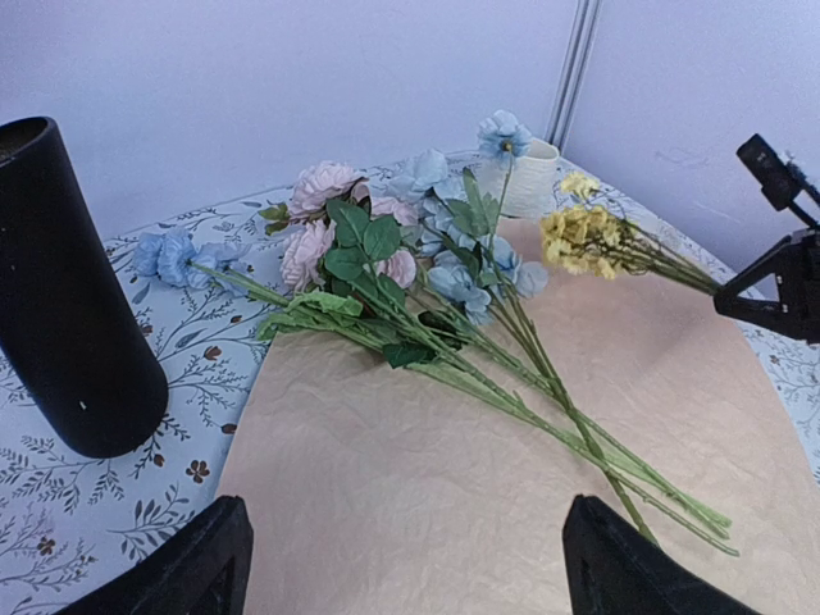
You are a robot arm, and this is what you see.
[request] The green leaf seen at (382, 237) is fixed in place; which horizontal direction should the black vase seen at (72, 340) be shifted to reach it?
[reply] Right
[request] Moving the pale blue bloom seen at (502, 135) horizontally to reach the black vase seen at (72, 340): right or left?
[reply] Left
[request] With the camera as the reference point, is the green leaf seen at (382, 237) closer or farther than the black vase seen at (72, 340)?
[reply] Farther
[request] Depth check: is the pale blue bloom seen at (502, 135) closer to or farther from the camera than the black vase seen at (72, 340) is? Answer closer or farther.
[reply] Farther
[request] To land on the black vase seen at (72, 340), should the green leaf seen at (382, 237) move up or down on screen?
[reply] Down
